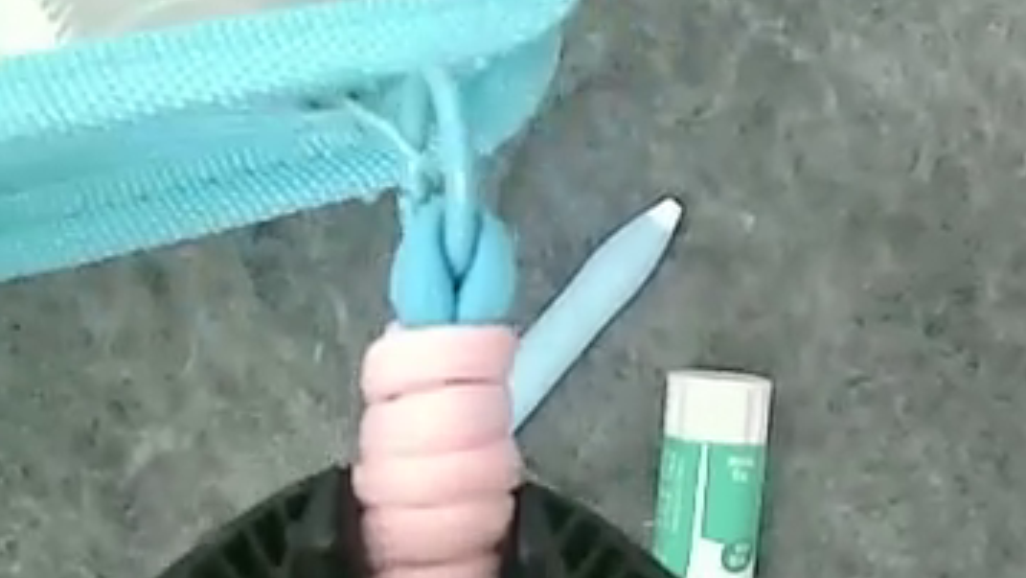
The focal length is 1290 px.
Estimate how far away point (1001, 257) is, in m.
0.259
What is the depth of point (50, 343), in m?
0.252
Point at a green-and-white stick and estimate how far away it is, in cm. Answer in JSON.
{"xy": [714, 490], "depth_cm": 24.2}
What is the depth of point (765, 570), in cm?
25.9
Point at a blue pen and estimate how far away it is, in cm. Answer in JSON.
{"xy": [593, 317], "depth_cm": 25.1}
